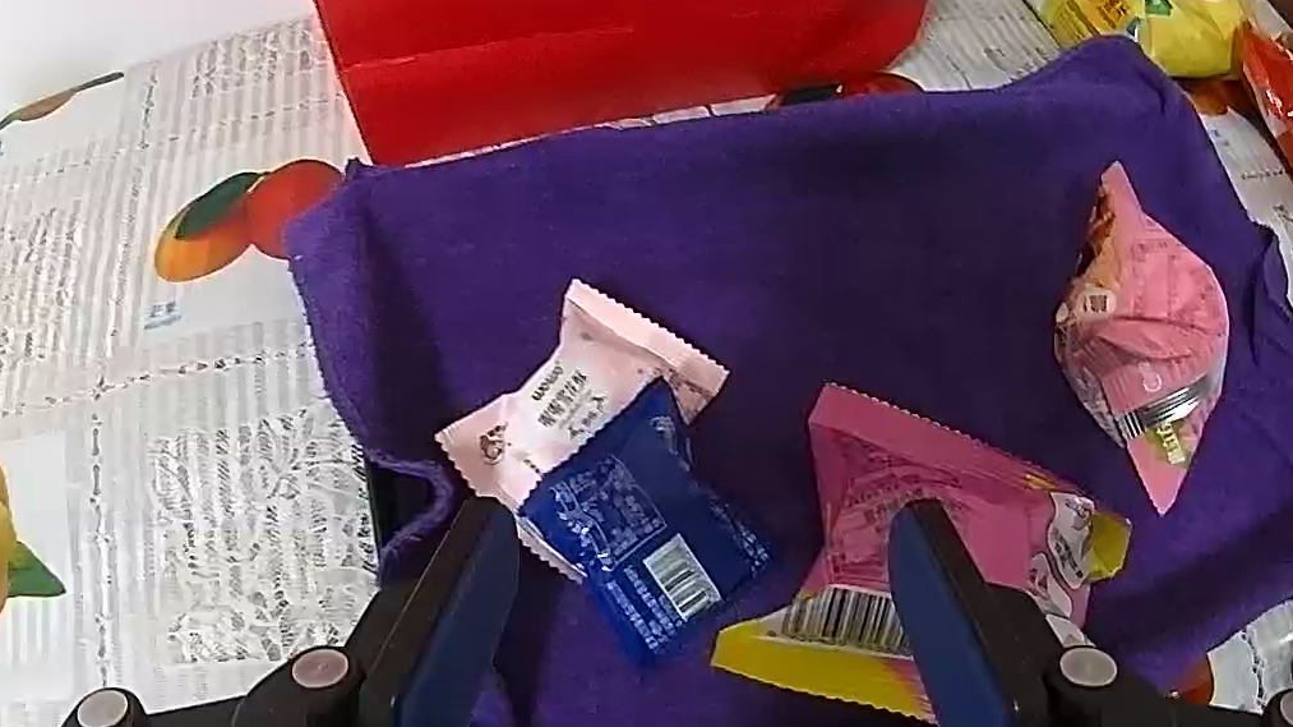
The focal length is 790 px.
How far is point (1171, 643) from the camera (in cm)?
17.9
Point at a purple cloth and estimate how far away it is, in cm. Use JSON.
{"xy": [890, 248], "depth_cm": 27.2}
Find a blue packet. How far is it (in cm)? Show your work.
Location: (655, 547)
Endpoints: (587, 440), (716, 607)
Size in pixels = sqrt((716 - 587)^2 + (607 - 440)^2) = 211 px
Real size ≈ 5.6 cm
Depth = focal length * real size / size in pixels = 790 * 5.6 / 211 = 21.0 cm
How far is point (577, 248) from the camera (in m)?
0.248
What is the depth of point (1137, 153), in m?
0.296
